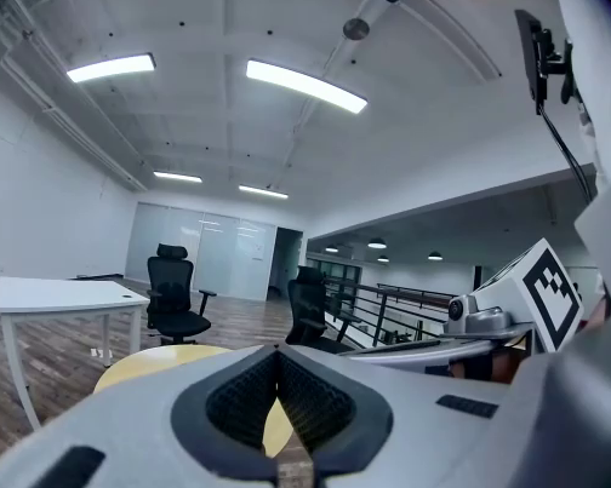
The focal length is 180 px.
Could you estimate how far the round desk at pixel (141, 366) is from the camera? 374 millimetres
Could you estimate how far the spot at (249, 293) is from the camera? 5064 millimetres
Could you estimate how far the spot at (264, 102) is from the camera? 2727 millimetres
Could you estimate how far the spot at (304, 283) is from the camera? 1790 millimetres
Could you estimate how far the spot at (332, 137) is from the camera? 3514 millimetres
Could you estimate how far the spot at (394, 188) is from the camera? 2801 millimetres
